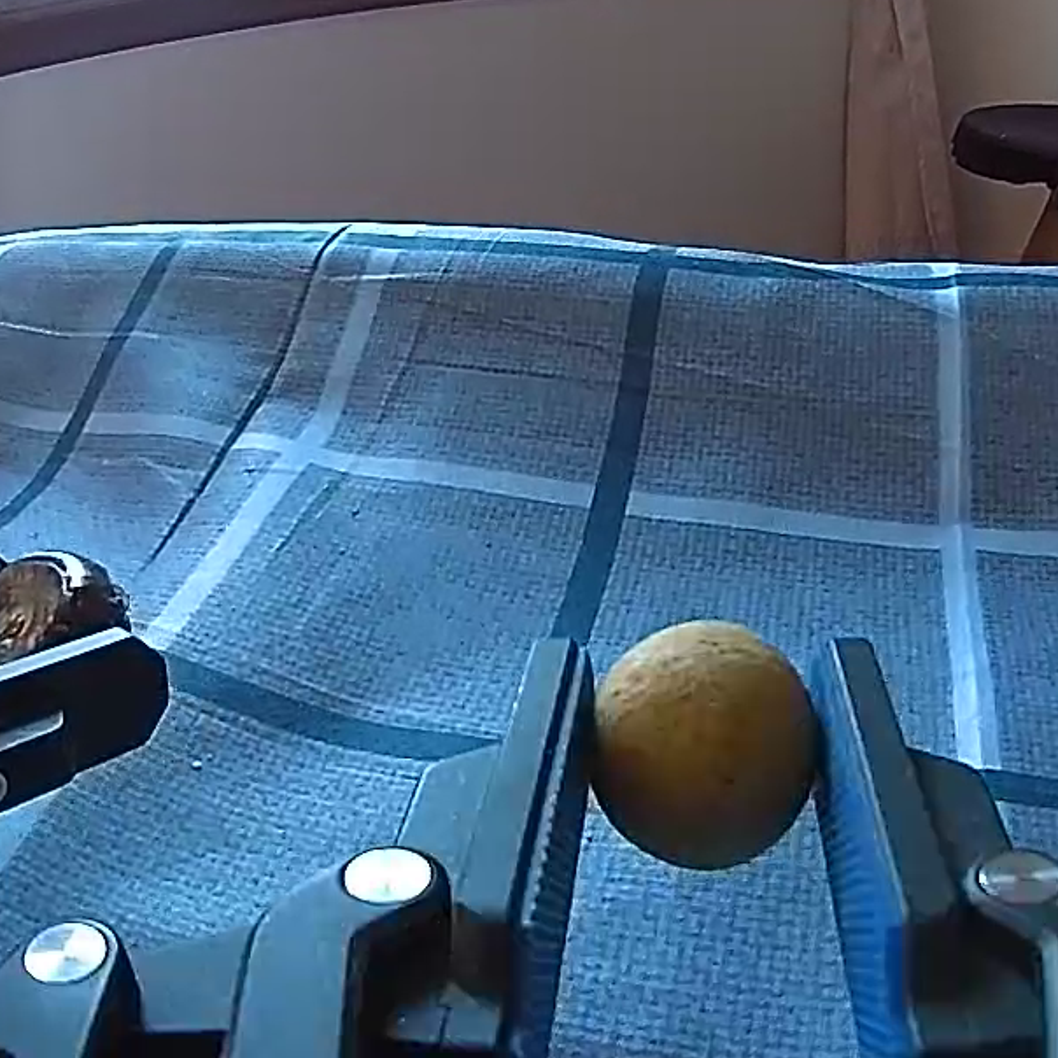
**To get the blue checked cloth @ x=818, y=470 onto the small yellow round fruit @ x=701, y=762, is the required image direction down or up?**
down

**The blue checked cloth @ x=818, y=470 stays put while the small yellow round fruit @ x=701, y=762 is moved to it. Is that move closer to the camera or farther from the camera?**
farther

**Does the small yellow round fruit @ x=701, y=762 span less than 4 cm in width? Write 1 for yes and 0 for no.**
1

